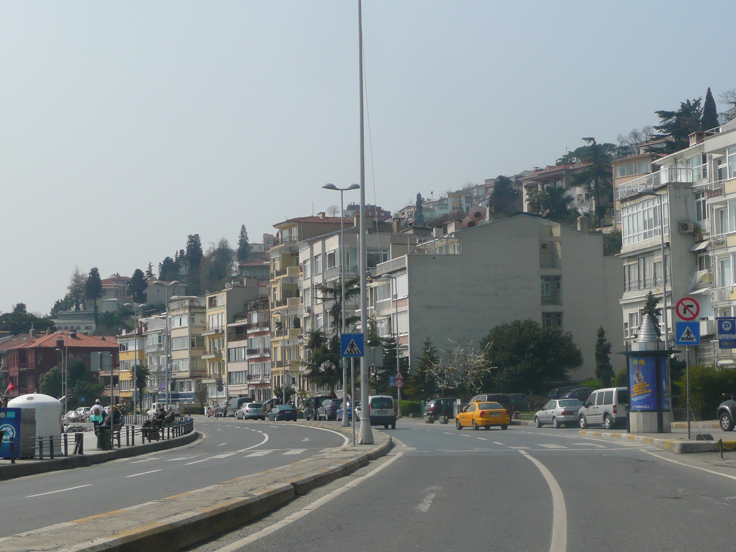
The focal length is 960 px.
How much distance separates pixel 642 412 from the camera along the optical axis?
111 feet

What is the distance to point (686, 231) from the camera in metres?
61.6

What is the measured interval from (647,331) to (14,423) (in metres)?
21.7

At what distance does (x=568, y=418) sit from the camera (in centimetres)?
4806

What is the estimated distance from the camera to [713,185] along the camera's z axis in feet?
196

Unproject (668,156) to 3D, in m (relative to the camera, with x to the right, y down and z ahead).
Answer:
(20.92, -8.32, 67.14)

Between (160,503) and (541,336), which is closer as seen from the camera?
(160,503)

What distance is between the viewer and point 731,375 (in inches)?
1910

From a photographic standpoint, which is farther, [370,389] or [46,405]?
[370,389]

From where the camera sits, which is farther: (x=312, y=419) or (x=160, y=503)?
(x=312, y=419)

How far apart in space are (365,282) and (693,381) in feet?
85.7

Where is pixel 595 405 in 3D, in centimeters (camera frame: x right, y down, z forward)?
(1035, 592, 4379)

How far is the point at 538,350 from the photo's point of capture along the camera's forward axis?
72920 mm

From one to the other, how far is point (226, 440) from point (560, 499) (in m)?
31.4

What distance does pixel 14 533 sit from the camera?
11197mm

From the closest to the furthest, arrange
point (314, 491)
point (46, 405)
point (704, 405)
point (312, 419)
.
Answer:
point (314, 491) < point (46, 405) < point (704, 405) < point (312, 419)

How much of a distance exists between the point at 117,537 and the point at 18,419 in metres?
19.8

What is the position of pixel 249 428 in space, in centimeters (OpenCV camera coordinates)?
(-749, 965, 6048)

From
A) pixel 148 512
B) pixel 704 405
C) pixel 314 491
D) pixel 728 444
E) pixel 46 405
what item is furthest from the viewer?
pixel 704 405

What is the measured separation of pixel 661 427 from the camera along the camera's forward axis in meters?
34.0

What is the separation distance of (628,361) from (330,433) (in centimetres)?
1636

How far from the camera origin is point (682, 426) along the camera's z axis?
41298mm

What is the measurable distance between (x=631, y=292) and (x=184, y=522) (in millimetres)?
59535
